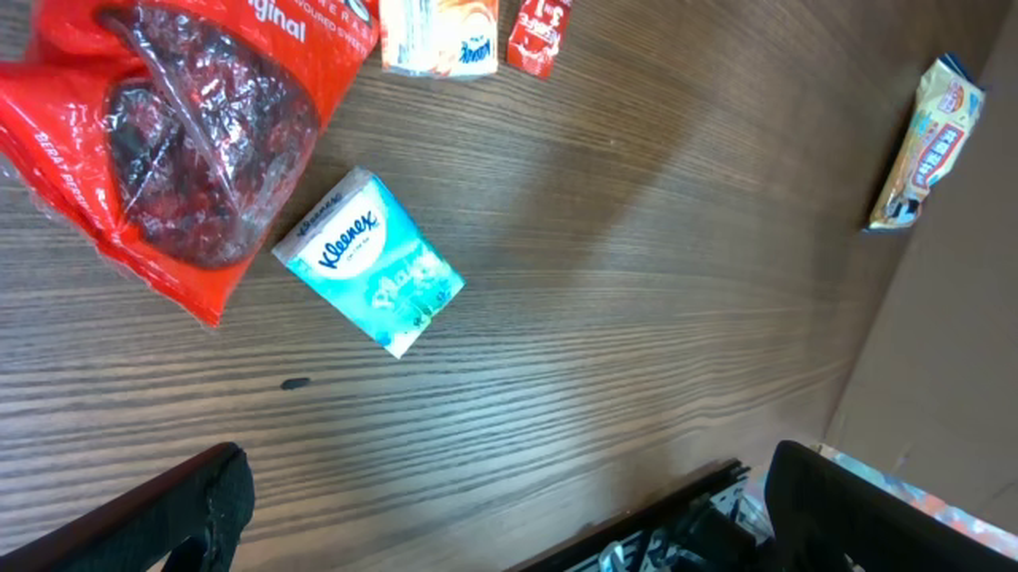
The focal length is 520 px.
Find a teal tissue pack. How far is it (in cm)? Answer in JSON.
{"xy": [358, 253], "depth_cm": 21.1}
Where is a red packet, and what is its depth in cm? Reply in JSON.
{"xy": [538, 30], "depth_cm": 25.9}
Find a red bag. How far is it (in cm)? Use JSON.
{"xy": [170, 96], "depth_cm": 13.7}
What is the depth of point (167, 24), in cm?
12.9
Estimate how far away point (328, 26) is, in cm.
17.0
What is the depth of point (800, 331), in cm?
66.8
